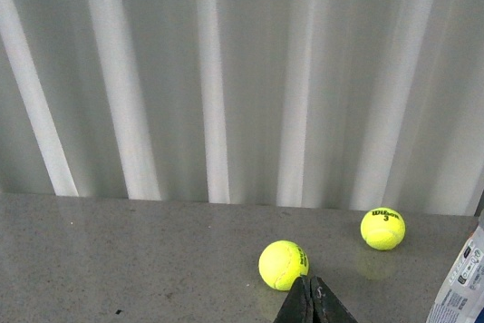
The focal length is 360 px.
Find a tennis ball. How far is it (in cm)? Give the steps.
Pixel: (283, 261)
Opposite edges: (263, 280), (301, 248)
Apparent size = √((301 - 263)² + (280 - 248)²) = 50 px
Real size ≈ 6.4 cm
Distance = focal length × real size / apparent size = 360 × 6.4 / 50 = 46.1 cm
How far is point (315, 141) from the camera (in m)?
0.62
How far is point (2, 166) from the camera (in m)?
0.68
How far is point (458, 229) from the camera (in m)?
0.67
